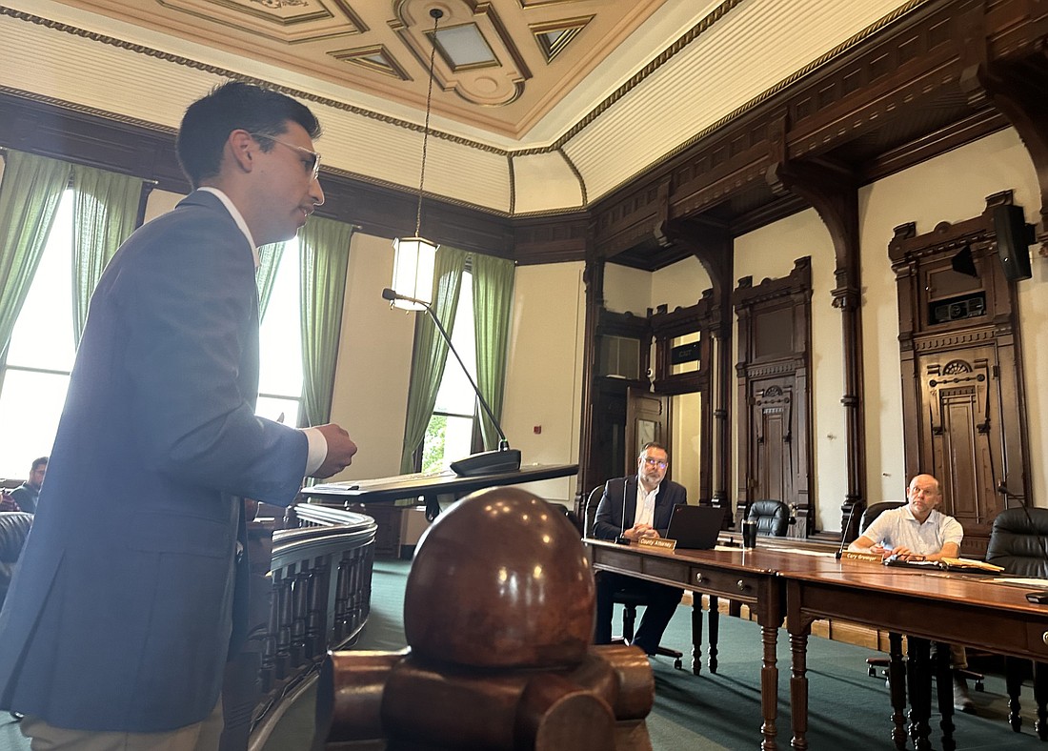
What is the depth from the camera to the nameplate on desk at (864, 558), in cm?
344.1
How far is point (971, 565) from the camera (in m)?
2.852
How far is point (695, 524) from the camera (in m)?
3.494
